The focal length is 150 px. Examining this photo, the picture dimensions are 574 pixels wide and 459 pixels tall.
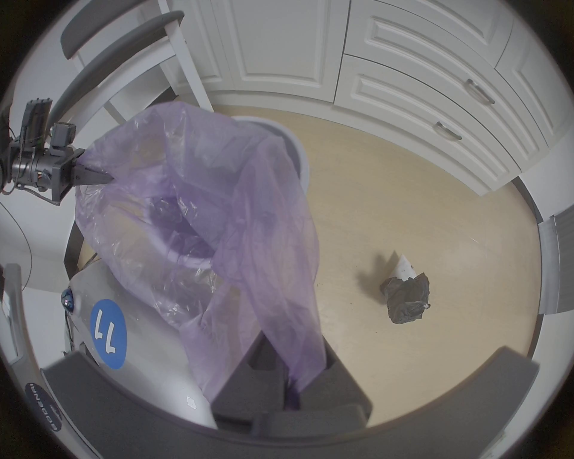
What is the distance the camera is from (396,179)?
1.420ft

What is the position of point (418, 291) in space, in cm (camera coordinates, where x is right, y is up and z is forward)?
(22.8, -10.7, 20.7)

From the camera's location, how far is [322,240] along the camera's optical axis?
388 mm

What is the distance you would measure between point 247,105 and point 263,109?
8.7 centimetres

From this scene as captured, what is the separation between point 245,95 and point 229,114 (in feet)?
0.355

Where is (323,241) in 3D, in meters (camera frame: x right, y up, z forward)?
(0.095, -0.030, 0.387)

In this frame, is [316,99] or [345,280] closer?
[345,280]

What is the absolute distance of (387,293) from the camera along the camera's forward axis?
30.4cm

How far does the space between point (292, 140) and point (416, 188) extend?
1.623ft

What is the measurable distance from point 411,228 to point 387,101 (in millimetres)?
400

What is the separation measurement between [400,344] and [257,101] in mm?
978

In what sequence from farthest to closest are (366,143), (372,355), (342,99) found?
(366,143) → (342,99) → (372,355)

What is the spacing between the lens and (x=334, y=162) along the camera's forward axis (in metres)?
0.456

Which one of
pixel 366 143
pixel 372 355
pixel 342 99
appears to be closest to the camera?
pixel 372 355

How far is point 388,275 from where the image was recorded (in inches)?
13.88

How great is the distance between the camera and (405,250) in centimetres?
36.8

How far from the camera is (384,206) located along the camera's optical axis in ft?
1.339

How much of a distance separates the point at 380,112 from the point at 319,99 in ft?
0.693

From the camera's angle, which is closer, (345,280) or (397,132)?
(345,280)

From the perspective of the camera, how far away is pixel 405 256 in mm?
363

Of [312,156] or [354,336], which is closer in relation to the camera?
[354,336]

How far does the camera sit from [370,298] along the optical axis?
1.116 ft

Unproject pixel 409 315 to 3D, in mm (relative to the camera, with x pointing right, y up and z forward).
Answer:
(203, -141, 193)
